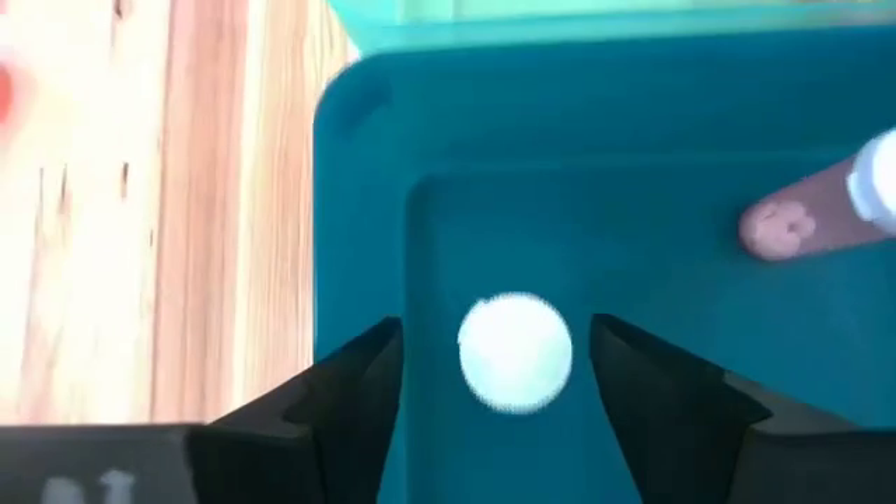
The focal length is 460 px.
Imagine someone sliding the white cap at (514, 343) over to the small vial at (829, 214). Right or left, in the image? Right
To bring the dark blue tray at (549, 170) to the small vial at (829, 214), should the robot move it toward the left or the right side of the image? Right
Does moving the dark blue tray at (549, 170) to where the small vial at (829, 214) is mean moving it farther from the camera or closer to the camera? Closer
Look at the dark blue tray at (549, 170). Is the white cap at (514, 343) closer to the camera than that, or farther? Closer
In screen terms, is the dark blue tray at (549, 170) up or down from the white cap at (514, 343)? Up
In the photo, which way is toward the small vial at (829, 214) for the gripper, vertically speaking? Up
